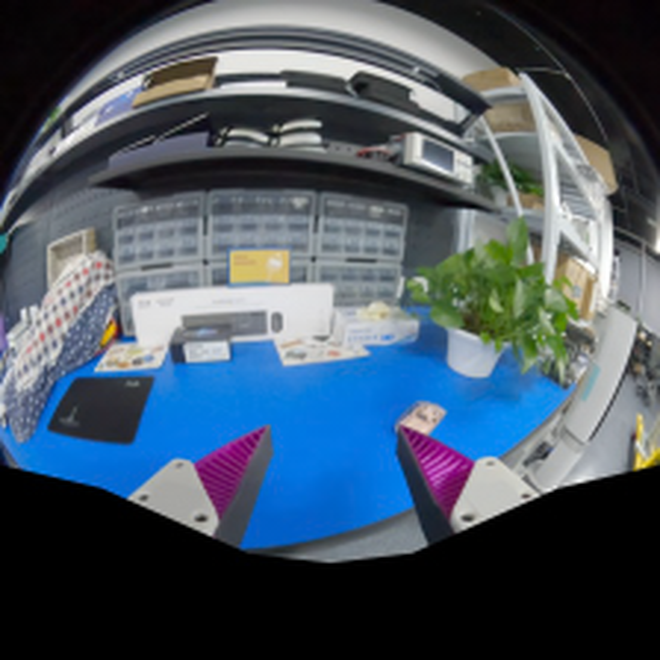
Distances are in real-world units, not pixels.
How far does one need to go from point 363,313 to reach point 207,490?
62.0 cm

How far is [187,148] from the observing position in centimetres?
40.0

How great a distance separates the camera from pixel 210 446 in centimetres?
31.6

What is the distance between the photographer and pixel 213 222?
1.843 feet

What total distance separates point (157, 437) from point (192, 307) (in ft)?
1.142

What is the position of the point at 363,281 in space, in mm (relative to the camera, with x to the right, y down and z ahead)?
(100, -143, 762)

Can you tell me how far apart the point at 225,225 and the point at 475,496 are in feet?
2.237

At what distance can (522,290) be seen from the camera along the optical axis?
359 millimetres

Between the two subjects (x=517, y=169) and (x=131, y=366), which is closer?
(x=131, y=366)

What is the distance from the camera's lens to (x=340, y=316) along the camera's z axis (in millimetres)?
667

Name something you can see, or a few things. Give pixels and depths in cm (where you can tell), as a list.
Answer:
- leafy green potted plant [496,302]: 41.9 cm
- flat black rectangular mat [104,411]
- white rectangular box [240,304]: 60.3 cm
- bright blue table [296,428]: 37.4 cm

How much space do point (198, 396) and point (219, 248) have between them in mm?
374

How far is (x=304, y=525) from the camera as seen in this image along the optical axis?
0.221m

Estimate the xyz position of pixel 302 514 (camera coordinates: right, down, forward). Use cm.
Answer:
(-3.3, 21.2, 23.7)

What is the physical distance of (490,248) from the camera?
45.2 cm

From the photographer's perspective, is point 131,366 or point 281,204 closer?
point 131,366

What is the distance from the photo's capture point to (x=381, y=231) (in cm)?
71.8

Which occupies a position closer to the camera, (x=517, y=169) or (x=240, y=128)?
(x=240, y=128)
